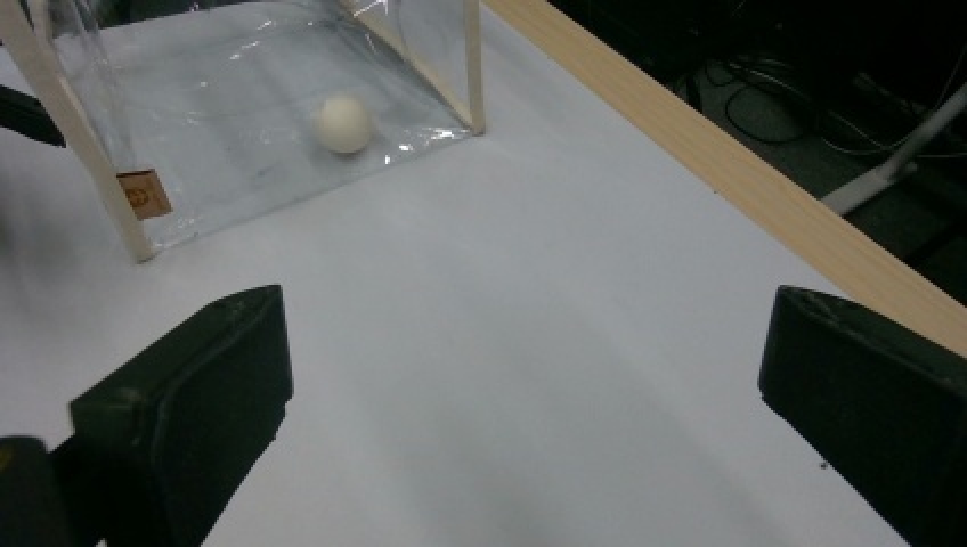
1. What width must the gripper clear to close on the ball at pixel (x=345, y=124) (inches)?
Probably around 1.6 inches.
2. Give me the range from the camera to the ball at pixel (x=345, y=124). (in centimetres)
Close to 33.8 centimetres.
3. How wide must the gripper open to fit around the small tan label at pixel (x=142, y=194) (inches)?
My estimate is 0.7 inches.
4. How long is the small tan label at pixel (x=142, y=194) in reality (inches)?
1.1 inches or so.
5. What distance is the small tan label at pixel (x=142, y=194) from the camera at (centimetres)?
Close to 26.4 centimetres.
